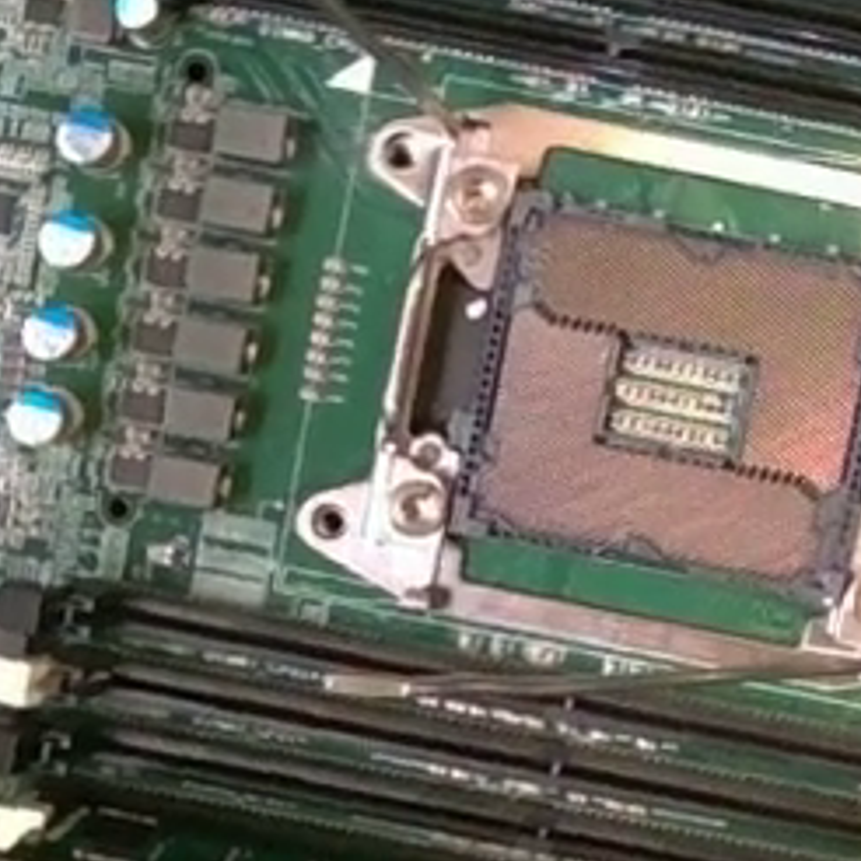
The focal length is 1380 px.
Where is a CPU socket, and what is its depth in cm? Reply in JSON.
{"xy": [733, 407], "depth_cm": 20.7}
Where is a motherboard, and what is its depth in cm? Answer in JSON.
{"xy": [803, 467], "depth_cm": 20.6}
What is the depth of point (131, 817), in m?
0.207
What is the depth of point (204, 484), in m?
0.204
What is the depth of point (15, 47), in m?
0.206
